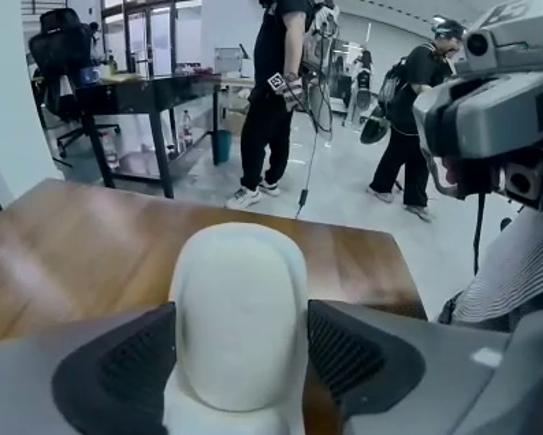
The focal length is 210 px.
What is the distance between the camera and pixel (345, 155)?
The camera is 243.0 cm from pixel (345, 155).
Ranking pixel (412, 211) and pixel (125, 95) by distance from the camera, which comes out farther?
Pixel (412, 211) is further away.
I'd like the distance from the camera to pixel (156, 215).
Roughly 24.1 cm.
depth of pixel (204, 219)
Looks like 24.9 cm.
